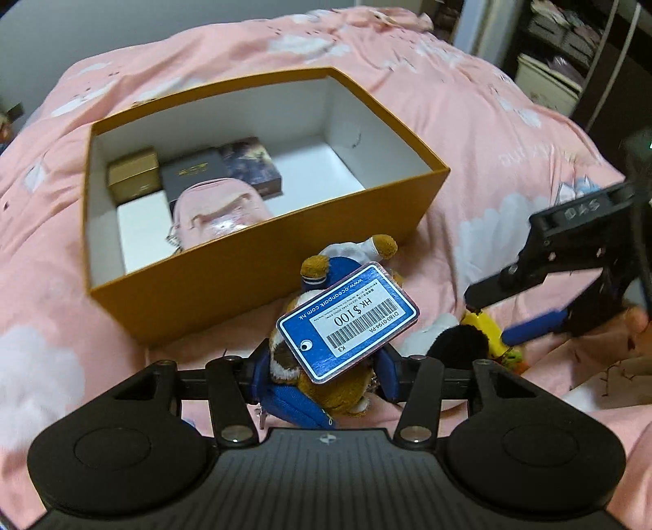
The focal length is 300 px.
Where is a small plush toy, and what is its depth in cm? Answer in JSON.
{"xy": [338, 387], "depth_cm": 12.8}
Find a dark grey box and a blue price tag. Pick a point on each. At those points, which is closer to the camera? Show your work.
Dark grey box: at (192, 171), depth ≈ 29.5 cm
Blue price tag: at (349, 324), depth ≈ 12.3 cm
Compare the depths: 12.3 < 29.5
Closer to the camera: blue price tag
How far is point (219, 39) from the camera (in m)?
0.479
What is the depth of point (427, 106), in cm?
36.3
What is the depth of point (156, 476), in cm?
4.1
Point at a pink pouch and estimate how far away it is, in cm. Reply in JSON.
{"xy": [220, 216], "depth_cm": 24.2}
